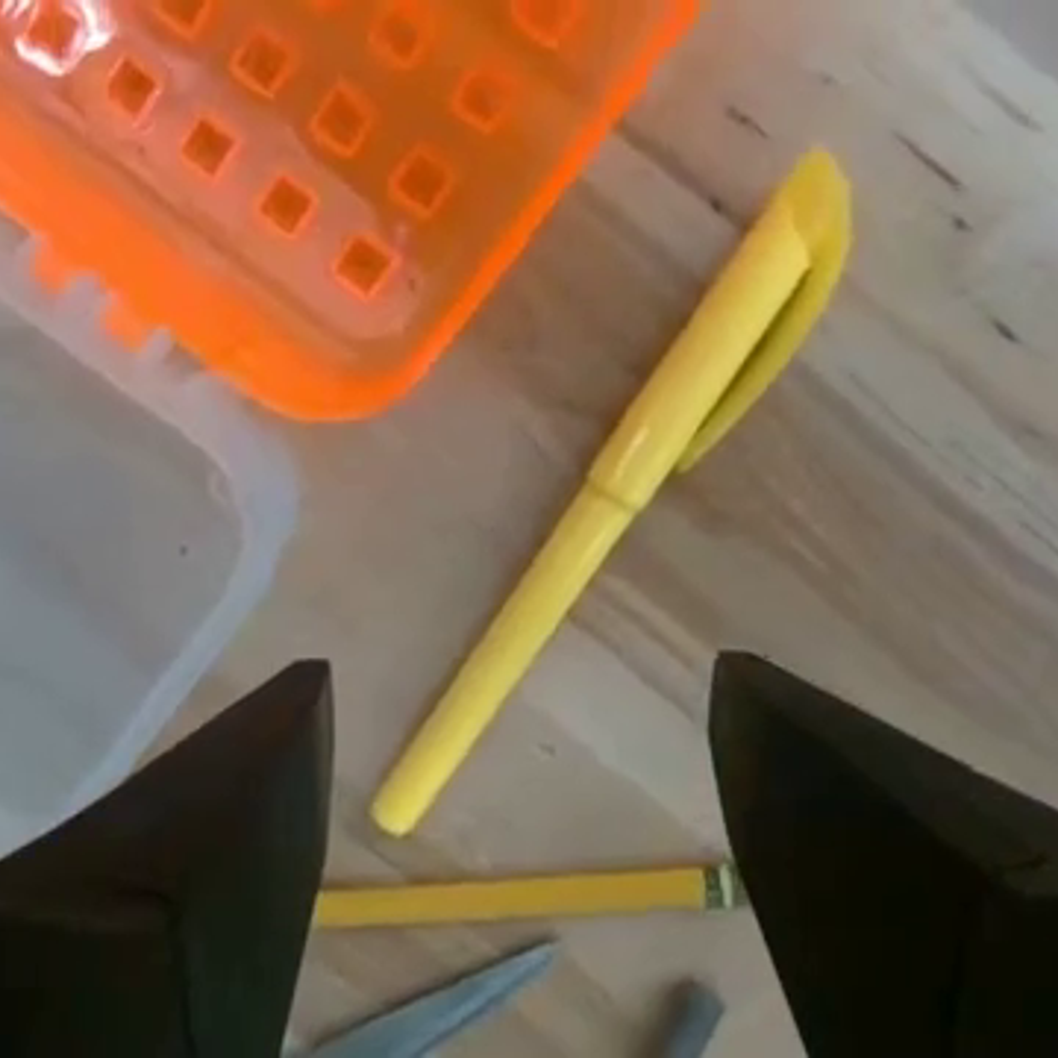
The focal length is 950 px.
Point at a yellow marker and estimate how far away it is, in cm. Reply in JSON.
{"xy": [768, 298], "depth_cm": 15.4}
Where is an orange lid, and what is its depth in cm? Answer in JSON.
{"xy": [289, 163], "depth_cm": 16.4}
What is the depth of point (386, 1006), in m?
0.19
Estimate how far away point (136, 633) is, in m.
0.18
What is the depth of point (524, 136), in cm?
15.9
